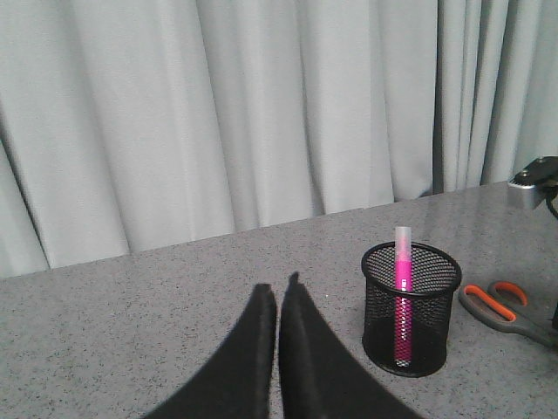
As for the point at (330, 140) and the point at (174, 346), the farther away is the point at (330, 140).
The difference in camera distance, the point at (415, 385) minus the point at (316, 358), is 32 cm.
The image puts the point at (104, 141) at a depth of 58 cm.
